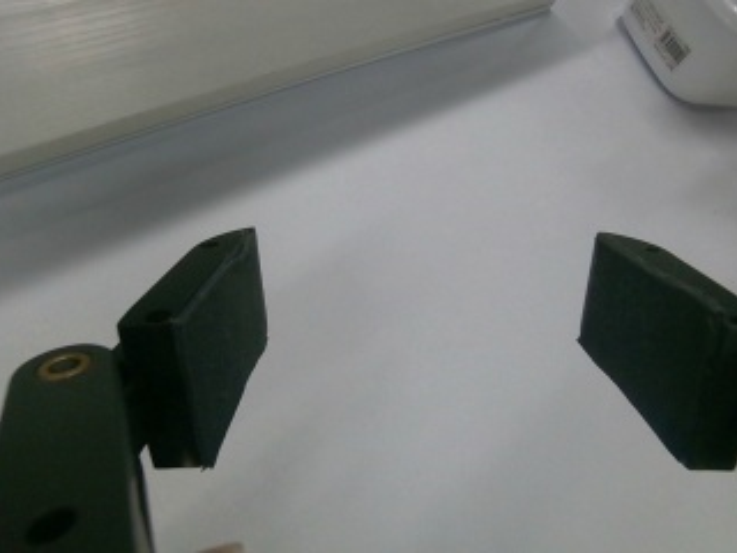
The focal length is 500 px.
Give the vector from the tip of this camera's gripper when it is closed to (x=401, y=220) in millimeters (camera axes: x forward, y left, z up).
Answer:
(126, -6, 22)

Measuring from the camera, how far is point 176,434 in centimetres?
8.0

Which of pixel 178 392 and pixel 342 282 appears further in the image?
pixel 342 282

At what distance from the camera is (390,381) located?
19.4 centimetres

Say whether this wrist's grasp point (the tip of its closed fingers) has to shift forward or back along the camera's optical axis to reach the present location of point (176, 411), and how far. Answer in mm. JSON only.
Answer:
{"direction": "back", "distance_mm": 29}

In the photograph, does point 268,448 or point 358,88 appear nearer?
point 268,448

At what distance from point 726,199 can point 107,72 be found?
35.1 centimetres

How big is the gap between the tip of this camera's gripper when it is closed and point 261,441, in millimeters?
100

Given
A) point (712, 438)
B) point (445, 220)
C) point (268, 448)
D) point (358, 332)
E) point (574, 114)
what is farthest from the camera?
point (574, 114)

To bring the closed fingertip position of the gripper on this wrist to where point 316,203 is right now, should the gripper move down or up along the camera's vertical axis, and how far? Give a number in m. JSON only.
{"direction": "up", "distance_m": 0.028}

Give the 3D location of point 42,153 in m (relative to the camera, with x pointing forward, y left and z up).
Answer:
(0.193, 0.122, 0.046)

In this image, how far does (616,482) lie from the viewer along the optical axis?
196 millimetres

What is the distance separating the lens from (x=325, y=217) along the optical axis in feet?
0.731

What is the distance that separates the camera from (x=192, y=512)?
157 mm

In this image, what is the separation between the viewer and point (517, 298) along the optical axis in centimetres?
22.8

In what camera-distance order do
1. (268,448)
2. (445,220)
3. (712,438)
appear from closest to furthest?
(712,438)
(268,448)
(445,220)

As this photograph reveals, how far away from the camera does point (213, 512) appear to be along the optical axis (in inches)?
6.24

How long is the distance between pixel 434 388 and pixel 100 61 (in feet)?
0.637

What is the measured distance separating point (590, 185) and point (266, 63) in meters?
0.186

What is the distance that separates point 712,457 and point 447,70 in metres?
0.265

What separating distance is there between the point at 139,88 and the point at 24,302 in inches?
3.85

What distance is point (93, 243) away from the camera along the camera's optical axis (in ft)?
0.629

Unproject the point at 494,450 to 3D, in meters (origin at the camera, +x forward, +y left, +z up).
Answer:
(0.190, -0.049, -0.067)

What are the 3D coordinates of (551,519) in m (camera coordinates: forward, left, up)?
(0.183, -0.069, -0.091)

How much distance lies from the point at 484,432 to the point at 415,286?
0.066 meters

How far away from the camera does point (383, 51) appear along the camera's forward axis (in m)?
0.278

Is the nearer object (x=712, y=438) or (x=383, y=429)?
(x=712, y=438)
